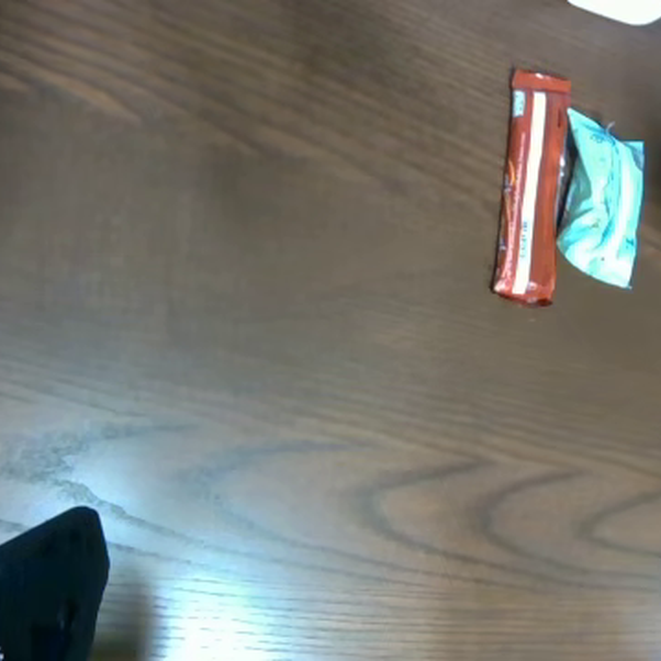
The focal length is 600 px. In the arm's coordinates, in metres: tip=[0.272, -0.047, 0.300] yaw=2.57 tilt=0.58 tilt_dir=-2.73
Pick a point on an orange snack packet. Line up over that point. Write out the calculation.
Orange snack packet: at (540, 92)
Spot straight below the gripper: (219, 389)
Offset right in the picture ≈ 0.229 m
Offset up in the picture ≈ 0.220 m
Picture right, in the arm's axes = (cos(yaw), sin(yaw)) = (cos(2.57), sin(2.57)) = (-0.841, 0.541)
Picture up, in the arm's axes = (-sin(yaw), cos(yaw)) = (-0.541, -0.841)
Move = offset right × picture right + offset up × picture up = 0.229 × (-0.841, 0.541) + 0.220 × (-0.541, -0.841) = (-0.312, -0.061) m
New position = tip + move = (0.272, -0.047) + (-0.312, -0.061) = (-0.040, -0.108) m
Length of the move = √((-0.312)² + (-0.061)²) = 0.318 m
Lined up to begin with (within 0.02 m)? 0.318 ≥ 0.02, so no
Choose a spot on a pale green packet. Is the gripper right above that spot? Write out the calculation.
Pale green packet: at (603, 202)
Spot straight below the gripper: (219, 389)
Offset right in the picture ≈ 0.274 m
Offset up in the picture ≈ 0.137 m
Picture right, in the arm's axes = (cos(yaw), sin(yaw)) = (cos(2.57), sin(2.57)) = (-0.841, 0.541)
Picture up, in the arm's axes = (-sin(yaw), cos(yaw)) = (-0.541, -0.841)
Move = offset right × picture right + offset up × picture up = 0.274 × (-0.841, 0.541) + 0.137 × (-0.541, -0.841) = (-0.305, 0.033) m
New position = tip + move = (0.272, -0.047) + (-0.305, 0.033) = (-0.033, -0.014) m
Length of the move = √((-0.305)² + 0.033²) = 0.307 m
Lined up (within 0.02 m)? 0.307 ≥ 0.02, so no
